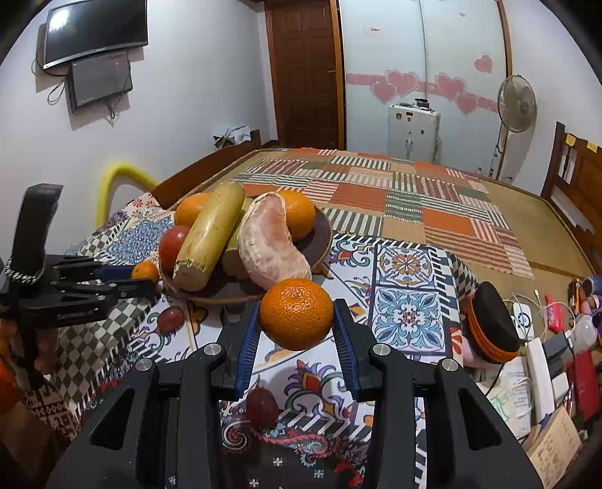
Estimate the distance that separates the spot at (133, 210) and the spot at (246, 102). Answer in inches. 79.4
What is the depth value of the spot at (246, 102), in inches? 81.2
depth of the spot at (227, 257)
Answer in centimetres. 20.2
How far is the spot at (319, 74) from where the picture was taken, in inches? 79.5
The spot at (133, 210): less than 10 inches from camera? no
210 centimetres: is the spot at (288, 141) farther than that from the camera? yes
